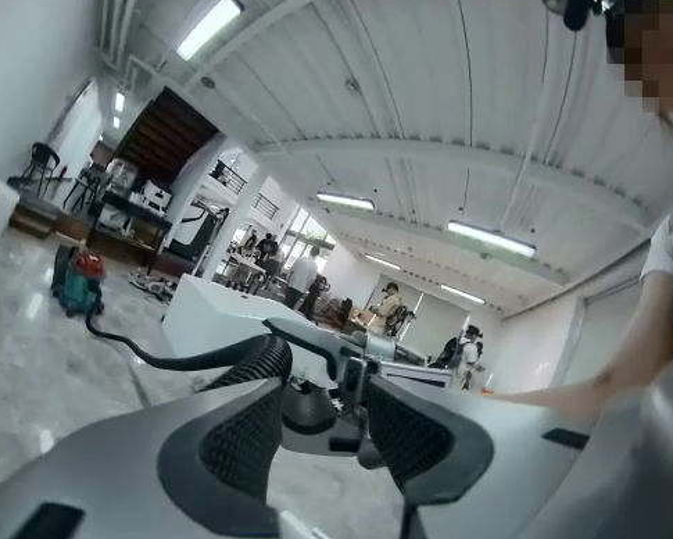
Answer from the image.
Q1. Distance from camera to the surface at 163,249: does it exceed 6 feet?
A1. yes

Q2. Quick one: the surface at 509,235 or the surface at 171,211, which is farther out from the camera?
A2. the surface at 171,211

Q3. What depth would a depth sensor at the camera report for the surface at 328,131? Roughly is fine. Spell it out.
A3. nine feet

